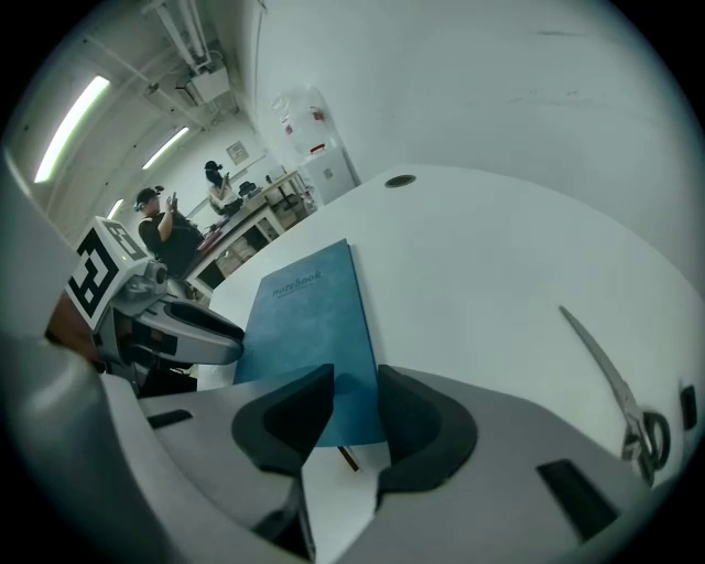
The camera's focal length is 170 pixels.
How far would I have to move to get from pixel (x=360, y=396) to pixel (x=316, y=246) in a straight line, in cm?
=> About 22.3 centimetres
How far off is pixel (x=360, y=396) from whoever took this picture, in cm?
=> About 10.8 centimetres
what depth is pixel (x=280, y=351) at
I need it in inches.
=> About 5.7 inches
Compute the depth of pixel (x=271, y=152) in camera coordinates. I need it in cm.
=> About 298.8 centimetres
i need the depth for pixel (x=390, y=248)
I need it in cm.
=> About 19.4 centimetres
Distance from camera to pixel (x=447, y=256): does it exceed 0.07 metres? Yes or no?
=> Yes
